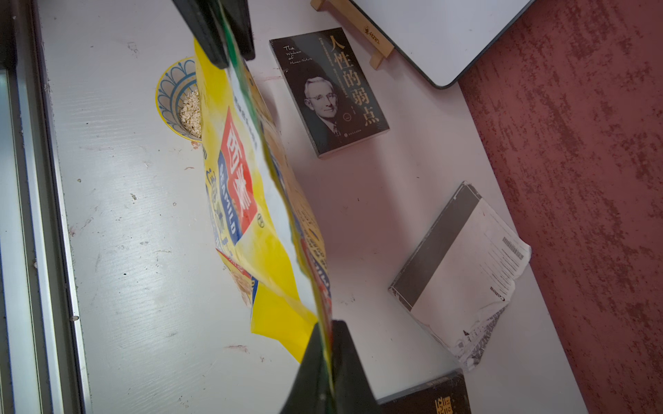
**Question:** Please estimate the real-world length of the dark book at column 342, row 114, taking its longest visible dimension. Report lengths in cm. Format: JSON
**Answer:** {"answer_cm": 21}

